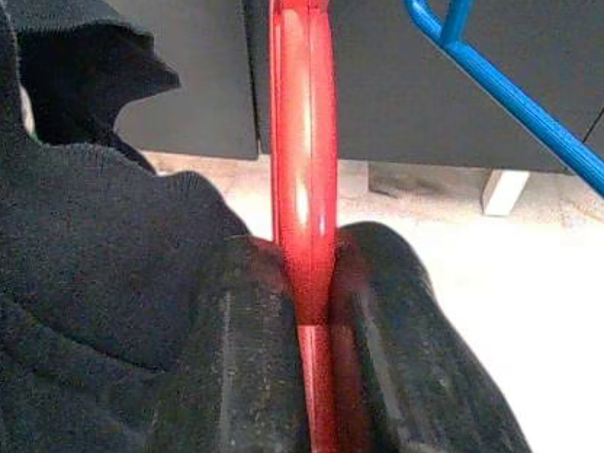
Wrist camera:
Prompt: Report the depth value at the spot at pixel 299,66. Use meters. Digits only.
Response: 0.099

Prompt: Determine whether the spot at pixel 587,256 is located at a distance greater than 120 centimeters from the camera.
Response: No.

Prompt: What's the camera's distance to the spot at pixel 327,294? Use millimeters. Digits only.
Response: 90

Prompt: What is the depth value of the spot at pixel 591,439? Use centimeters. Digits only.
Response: 80.1

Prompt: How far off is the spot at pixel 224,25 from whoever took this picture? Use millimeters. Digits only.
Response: 568

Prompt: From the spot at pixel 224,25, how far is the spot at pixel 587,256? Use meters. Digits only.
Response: 0.661

